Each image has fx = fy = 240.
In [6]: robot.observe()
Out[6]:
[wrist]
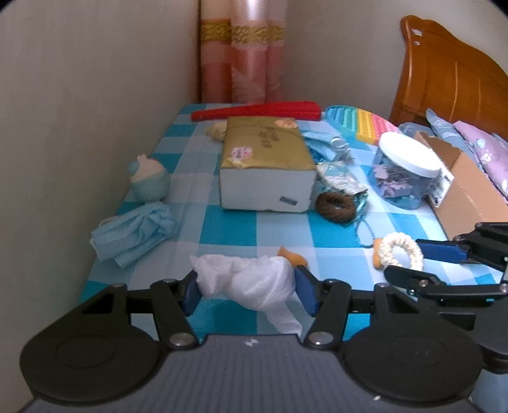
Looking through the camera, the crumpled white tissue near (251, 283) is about 13.5 centimetres away.
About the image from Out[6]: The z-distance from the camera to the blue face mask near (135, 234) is 19.6 centimetres.
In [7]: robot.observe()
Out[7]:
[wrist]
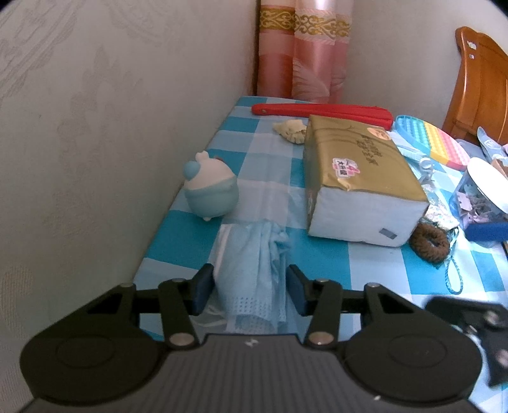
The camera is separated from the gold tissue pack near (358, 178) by 15.6 centimetres.
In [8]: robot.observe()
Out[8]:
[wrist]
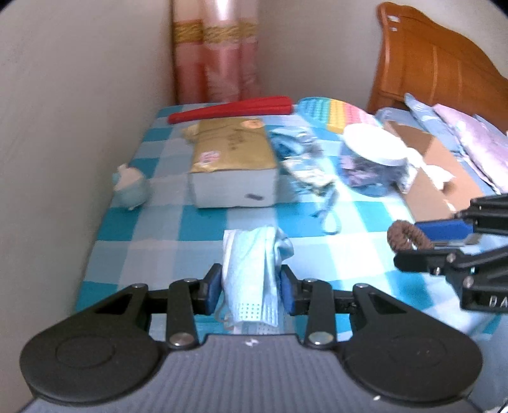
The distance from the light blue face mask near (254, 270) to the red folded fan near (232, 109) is 42.7 centimetres.
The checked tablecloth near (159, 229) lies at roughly 25.8 centimetres from the camera.
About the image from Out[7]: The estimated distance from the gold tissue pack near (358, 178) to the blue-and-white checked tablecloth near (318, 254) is 6.8 centimetres.
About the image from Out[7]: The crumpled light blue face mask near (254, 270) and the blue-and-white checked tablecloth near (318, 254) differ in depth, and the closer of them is the crumpled light blue face mask.
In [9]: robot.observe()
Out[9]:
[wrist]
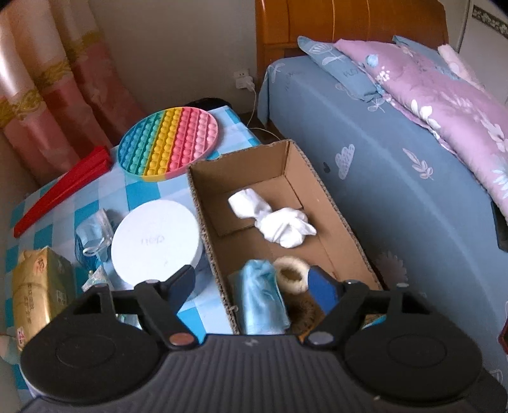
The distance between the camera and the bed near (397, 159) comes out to 52.3 centimetres.
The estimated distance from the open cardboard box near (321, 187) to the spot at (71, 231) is 38.0 centimetres.
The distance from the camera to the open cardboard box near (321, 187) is 24.7 centimetres.
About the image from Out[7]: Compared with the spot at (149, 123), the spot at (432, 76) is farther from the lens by 60.6 centimetres.
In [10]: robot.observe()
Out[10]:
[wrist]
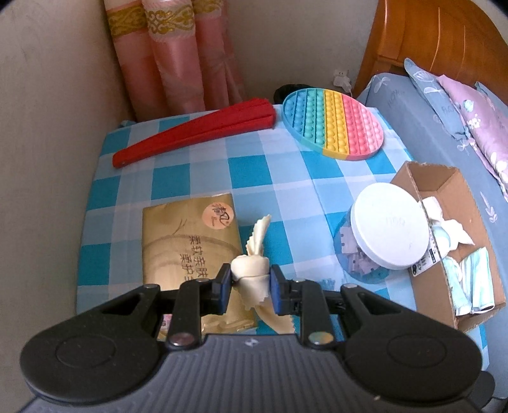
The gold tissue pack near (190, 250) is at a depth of 20.2 centimetres.
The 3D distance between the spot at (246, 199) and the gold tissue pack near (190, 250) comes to 12.4 centimetres.
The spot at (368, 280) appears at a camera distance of 24.5 centimetres.
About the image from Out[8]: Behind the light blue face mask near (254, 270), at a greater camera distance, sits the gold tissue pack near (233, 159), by 12.5 centimetres.
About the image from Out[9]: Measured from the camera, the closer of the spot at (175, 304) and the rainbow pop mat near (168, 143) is the spot at (175, 304).
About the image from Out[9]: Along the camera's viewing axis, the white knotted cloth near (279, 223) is 26.0 centimetres out.
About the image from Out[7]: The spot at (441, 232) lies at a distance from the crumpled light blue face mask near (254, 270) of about 19.6 centimetres.
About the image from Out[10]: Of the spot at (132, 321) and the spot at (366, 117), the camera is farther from the spot at (366, 117).
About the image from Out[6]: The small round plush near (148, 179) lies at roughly 23.3 centimetres from the camera.
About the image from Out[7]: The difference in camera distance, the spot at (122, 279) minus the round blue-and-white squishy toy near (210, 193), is -3.3 centimetres.
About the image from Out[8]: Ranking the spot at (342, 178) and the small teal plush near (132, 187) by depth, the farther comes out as the spot at (342, 178).
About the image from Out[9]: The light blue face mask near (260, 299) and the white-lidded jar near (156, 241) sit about 11.2 centimetres from each other.
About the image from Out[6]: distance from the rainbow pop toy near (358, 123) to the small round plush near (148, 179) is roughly 46.0 centimetres
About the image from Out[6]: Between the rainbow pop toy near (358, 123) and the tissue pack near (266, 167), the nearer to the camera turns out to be the tissue pack.
